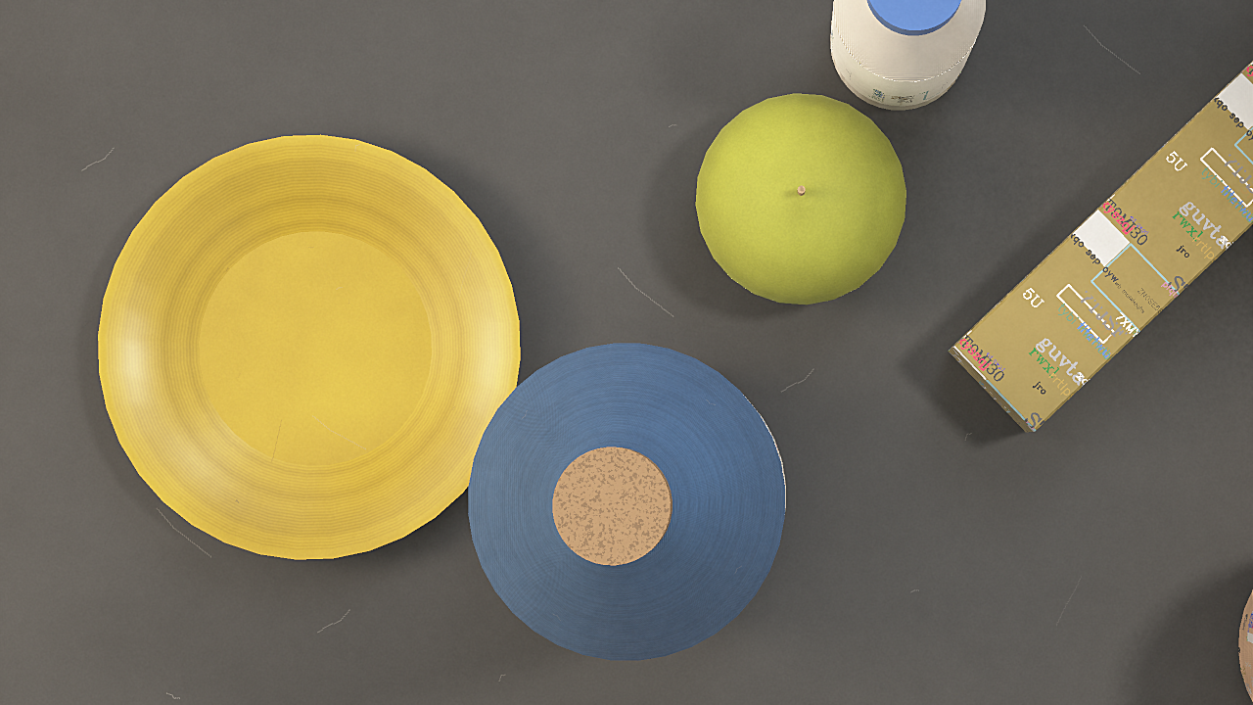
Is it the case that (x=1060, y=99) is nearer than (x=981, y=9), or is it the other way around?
(x=981, y=9)

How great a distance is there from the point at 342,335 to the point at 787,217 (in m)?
0.17

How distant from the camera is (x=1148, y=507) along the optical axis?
1157 mm

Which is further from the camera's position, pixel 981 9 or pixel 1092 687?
pixel 1092 687

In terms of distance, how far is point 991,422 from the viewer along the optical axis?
116.1 cm

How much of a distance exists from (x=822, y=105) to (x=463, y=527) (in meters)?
0.19

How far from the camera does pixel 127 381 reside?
115.8cm

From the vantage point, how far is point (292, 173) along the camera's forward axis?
116.0 centimetres

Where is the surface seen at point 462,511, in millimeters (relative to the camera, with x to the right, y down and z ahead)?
(-57, 55, 1168)

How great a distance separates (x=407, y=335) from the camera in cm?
116.7

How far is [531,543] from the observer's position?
2.954 ft

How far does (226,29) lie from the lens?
3.863 ft

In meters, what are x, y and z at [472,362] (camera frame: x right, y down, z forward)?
(-0.053, 0.004, 1.157)

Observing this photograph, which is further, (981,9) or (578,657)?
(578,657)

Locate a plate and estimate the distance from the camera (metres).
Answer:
[307, 346], 1.169 metres

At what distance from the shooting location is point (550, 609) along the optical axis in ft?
3.01

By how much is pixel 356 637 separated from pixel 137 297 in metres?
0.14
